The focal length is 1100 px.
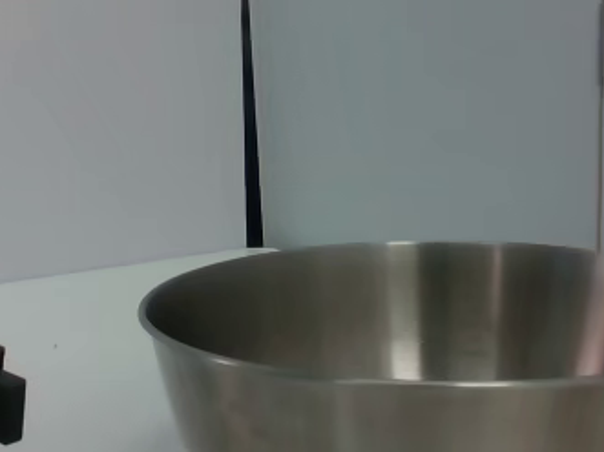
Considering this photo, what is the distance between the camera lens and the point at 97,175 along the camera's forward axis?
0.911 meters

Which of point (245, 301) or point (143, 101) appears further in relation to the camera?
point (143, 101)

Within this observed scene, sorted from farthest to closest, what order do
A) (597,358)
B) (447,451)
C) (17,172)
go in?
(17,172) > (597,358) > (447,451)

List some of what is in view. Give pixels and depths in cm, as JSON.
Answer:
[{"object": "bowl", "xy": [446, 407], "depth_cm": 31.4}]

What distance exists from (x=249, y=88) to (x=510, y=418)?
71.6cm

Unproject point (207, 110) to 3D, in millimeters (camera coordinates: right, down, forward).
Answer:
(-82, -101, 959)

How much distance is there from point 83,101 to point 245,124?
167mm

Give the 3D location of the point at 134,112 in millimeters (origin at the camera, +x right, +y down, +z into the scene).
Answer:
(-140, -95, 919)

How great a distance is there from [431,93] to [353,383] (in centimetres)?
50.6

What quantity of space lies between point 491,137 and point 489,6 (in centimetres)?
8.7

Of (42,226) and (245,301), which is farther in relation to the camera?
(42,226)

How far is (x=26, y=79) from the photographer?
86.3 cm

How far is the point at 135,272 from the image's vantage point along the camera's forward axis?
918 millimetres

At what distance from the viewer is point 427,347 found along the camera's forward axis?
0.501 metres

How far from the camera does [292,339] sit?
1.619 feet

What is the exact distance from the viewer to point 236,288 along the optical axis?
0.482 meters

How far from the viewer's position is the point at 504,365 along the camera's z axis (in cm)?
48.5

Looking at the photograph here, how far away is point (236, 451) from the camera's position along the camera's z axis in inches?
13.97
